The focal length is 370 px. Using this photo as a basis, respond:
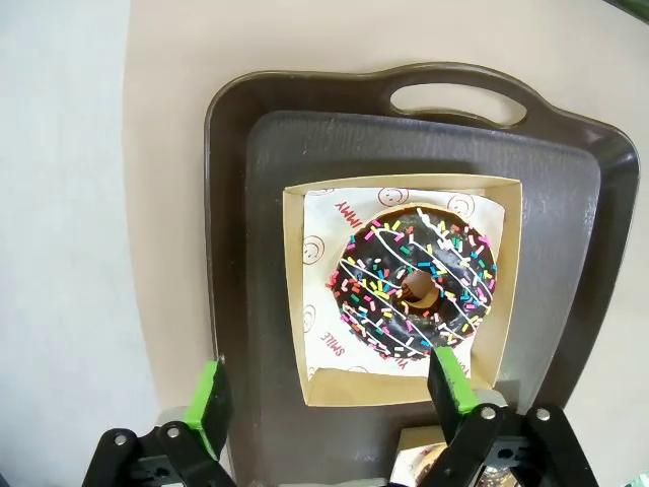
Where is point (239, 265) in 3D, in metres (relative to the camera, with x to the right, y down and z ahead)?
(-0.054, 0.011, 0.231)

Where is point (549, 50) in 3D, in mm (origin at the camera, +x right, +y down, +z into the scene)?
(149, -131, 186)

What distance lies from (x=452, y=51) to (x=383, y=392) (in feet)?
0.72

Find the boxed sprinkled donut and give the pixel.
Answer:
(418, 288)

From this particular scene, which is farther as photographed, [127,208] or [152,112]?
[127,208]

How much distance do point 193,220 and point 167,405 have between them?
0.568ft

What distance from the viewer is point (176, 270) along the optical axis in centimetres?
24.1

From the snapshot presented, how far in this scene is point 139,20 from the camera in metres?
0.19

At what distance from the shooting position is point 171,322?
254mm

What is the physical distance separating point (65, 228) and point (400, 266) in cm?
26.8

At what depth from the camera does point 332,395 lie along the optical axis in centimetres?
22.6

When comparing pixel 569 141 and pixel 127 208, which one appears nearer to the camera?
pixel 569 141

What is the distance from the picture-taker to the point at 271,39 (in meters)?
0.19

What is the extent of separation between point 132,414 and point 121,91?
327mm

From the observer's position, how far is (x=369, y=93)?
0.19m

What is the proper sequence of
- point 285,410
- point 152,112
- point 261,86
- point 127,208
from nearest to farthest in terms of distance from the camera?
point 261,86, point 152,112, point 127,208, point 285,410

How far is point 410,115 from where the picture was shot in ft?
0.67

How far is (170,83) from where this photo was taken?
20.2 cm
